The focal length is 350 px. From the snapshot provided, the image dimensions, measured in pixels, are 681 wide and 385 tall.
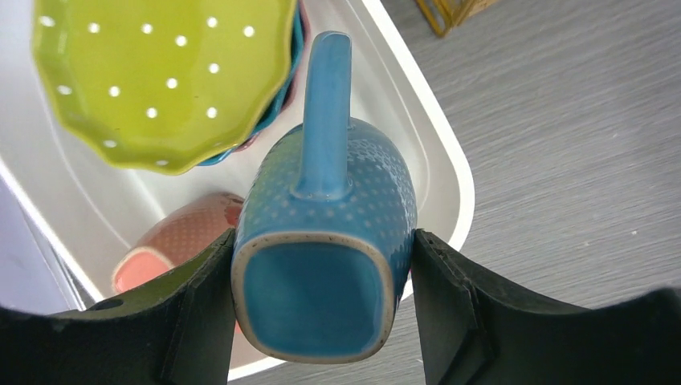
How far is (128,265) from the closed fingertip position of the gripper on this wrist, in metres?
0.15

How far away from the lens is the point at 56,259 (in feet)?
1.24

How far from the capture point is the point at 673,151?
0.25 meters

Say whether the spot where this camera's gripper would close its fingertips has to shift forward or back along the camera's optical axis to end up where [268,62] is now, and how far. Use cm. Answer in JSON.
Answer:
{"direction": "forward", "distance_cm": 7.9}

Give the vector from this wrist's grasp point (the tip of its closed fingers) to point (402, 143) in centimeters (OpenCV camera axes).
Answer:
(5.1, -5.6, 11.7)

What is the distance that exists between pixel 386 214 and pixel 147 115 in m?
0.22

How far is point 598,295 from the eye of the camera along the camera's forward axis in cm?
28.0

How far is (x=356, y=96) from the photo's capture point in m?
0.27

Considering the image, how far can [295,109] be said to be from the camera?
284 millimetres

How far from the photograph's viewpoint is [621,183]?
262mm

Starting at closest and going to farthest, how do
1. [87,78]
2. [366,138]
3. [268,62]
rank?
1. [366,138]
2. [268,62]
3. [87,78]

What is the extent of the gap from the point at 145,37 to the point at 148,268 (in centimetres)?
16.2

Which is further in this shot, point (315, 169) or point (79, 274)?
point (79, 274)

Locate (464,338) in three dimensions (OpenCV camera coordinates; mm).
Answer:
(30, 35, 84)

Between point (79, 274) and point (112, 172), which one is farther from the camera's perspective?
point (112, 172)

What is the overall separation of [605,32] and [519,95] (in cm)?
7.0

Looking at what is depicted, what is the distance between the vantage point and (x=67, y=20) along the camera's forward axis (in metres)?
0.25

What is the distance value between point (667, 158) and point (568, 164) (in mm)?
68

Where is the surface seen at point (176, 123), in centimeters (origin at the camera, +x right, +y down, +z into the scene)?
(-11.6, -5.0, 24.5)

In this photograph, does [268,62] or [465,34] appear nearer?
[268,62]

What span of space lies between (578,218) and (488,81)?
5.10 inches

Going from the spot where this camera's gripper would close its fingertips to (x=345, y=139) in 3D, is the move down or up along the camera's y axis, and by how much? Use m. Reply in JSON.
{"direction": "up", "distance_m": 0.036}

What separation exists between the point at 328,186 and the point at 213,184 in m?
0.23

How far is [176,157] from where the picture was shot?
9.51 inches

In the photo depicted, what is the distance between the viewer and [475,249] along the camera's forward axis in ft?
0.94

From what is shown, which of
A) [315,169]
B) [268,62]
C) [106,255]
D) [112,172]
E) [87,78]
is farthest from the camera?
[112,172]

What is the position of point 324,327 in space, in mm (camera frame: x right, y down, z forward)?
(-5, 41, 106)
